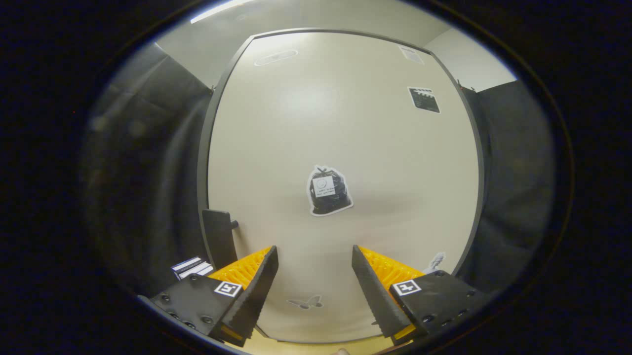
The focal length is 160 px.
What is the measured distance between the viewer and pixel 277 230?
7.09 inches

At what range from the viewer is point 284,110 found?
19.1 cm

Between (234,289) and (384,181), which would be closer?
(234,289)

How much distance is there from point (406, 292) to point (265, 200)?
0.572 ft

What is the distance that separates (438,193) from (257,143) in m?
0.242

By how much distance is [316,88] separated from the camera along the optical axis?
18.8 centimetres

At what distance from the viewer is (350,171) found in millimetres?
178

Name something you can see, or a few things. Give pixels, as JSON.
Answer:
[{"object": "black rubbish bag", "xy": [328, 191]}, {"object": "dark handle", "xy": [219, 237]}, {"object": "small striped box", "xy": [191, 266]}, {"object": "small dark label", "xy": [424, 99]}, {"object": "small butterfly sticker", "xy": [307, 304]}, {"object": "shoe cabinet door", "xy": [340, 148]}]

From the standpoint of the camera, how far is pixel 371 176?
17.5cm

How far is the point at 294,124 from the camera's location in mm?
188

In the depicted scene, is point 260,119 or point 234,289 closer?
point 234,289

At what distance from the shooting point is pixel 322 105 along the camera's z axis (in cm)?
18.6

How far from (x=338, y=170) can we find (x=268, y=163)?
8.4 cm

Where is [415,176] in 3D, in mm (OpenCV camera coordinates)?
(113, -10, 170)

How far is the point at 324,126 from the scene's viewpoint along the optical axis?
0.604 feet

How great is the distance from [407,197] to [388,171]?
0.137ft

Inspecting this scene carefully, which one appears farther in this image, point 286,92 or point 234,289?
point 286,92

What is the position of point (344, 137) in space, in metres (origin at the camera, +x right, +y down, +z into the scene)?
(0.028, -0.063, 0.181)
